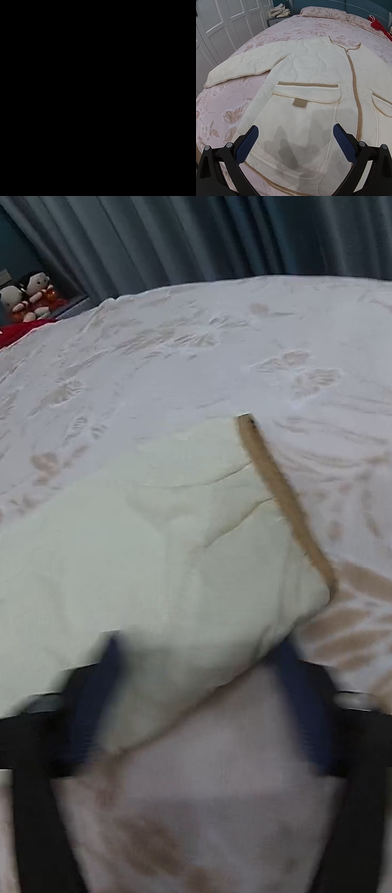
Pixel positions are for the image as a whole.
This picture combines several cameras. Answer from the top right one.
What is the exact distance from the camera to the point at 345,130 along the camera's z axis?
0.496ft

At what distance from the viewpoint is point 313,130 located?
15.7cm

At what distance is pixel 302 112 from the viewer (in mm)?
180

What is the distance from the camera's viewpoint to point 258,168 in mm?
125

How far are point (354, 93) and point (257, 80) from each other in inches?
11.19

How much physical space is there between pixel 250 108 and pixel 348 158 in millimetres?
204

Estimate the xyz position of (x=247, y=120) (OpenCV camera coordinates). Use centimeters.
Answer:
(-10.0, 4.9, 17.9)

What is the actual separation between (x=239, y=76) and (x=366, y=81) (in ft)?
1.38

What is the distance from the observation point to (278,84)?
0.23 metres

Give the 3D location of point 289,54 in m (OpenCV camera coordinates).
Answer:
(-0.014, -0.154, 0.302)

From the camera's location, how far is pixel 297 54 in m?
0.30

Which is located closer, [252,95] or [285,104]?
[285,104]

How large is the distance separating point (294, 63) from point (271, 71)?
0.251 ft

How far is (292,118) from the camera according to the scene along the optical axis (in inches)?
6.83

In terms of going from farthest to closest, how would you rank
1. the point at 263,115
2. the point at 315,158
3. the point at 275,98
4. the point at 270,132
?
1. the point at 275,98
2. the point at 263,115
3. the point at 270,132
4. the point at 315,158

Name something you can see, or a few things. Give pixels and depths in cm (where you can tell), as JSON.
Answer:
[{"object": "pink butterfly bedspread", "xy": [224, 105], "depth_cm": 23.4}, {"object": "cream quilted jacket", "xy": [310, 72], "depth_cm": 24.9}, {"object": "red garment", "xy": [382, 28]}, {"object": "pillow", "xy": [325, 11]}]

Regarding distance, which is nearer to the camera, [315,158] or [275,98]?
[315,158]

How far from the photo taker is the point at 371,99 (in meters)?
0.18
